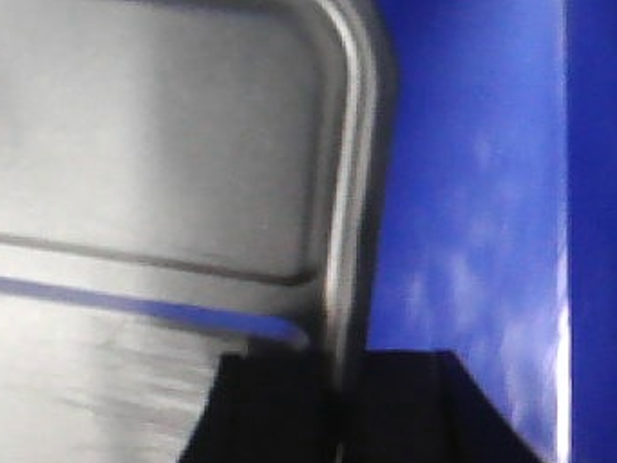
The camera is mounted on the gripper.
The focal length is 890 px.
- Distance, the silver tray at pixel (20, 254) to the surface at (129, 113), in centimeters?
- Just about 2.6 cm.
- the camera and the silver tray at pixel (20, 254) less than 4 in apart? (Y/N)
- N
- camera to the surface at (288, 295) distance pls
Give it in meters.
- Maybe 0.120 m.
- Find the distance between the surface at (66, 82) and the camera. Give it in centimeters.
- It's about 12.3 cm away.
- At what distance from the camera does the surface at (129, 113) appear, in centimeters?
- I'd estimate 12.2 cm.
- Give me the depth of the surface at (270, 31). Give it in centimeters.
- 11.5 cm.
